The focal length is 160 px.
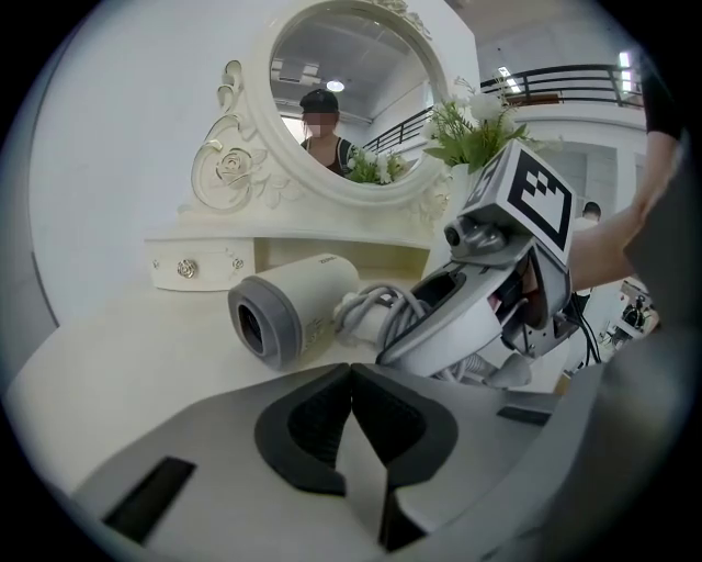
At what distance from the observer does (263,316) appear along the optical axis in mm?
91

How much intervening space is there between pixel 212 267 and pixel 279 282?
15.1cm

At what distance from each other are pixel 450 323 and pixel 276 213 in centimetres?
32.1

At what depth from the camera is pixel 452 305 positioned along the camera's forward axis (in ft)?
0.287

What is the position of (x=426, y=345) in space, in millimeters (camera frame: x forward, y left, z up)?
(85, -43, -38)

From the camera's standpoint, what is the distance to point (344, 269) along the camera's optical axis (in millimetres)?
158

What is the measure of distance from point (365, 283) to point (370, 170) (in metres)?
0.385

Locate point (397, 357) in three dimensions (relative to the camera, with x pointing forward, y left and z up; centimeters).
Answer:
(9.0, -2.9, -4.7)

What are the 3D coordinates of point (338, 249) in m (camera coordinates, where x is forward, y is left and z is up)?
(0.363, 0.024, 0.062)

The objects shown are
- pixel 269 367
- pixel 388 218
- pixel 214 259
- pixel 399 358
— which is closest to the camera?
pixel 399 358

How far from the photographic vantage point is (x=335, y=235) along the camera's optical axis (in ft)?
0.766

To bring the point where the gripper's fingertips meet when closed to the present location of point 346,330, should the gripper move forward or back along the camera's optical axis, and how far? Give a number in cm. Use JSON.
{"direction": "forward", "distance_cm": 2.8}

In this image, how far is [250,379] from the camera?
104mm

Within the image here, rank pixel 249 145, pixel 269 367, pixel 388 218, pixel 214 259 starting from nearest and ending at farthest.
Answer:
pixel 269 367 → pixel 214 259 → pixel 249 145 → pixel 388 218

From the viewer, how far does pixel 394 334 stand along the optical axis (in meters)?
0.117

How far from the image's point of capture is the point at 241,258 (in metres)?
0.199

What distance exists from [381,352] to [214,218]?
0.338 metres

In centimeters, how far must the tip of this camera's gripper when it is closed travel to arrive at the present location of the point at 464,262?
11.2

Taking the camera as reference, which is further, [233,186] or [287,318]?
[233,186]

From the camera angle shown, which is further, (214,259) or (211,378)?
(214,259)

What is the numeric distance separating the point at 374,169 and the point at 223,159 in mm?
413

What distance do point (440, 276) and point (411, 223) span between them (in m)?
0.299

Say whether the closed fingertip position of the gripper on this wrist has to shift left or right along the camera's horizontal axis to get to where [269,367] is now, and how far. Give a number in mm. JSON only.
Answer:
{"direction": "left", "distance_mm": 72}

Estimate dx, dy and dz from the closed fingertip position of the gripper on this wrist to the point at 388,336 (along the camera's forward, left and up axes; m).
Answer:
(0.007, -0.021, 0.009)

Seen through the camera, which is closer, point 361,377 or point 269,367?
point 361,377

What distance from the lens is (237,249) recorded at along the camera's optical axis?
0.628ft

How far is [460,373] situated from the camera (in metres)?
0.097
